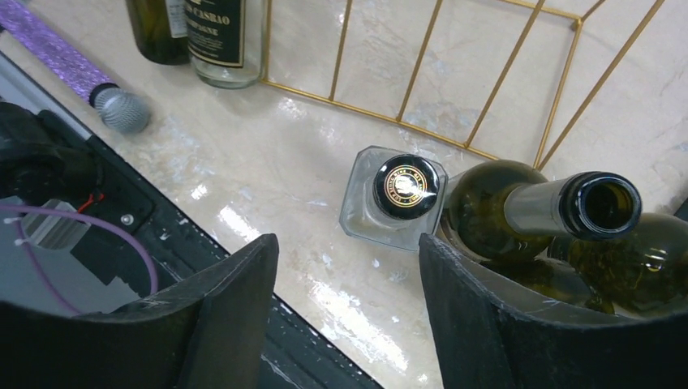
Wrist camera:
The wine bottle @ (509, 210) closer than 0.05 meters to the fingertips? No.
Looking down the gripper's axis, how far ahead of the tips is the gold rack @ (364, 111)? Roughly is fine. Estimated 0.29 meters.
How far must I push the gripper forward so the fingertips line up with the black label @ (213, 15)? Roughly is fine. 0.28 meters from the fingertips.
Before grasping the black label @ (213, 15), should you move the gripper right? No.
